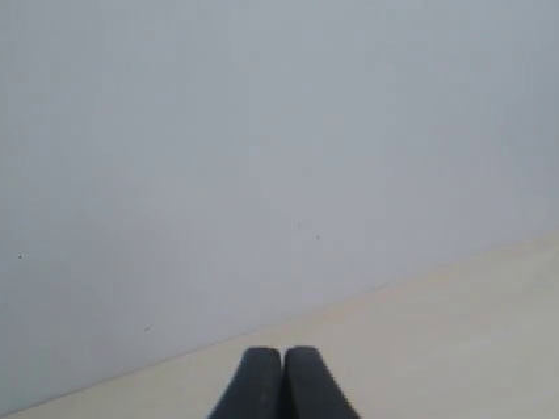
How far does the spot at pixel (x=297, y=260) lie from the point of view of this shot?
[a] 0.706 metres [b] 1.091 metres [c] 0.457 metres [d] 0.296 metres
a
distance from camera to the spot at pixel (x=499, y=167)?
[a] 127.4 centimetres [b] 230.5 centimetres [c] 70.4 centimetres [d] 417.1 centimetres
c
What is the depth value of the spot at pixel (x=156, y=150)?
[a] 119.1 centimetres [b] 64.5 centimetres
b
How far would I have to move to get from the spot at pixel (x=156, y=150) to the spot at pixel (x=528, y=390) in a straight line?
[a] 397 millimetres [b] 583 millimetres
a
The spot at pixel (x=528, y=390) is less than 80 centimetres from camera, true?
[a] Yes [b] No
a
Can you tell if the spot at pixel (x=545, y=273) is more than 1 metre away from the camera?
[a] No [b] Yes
a
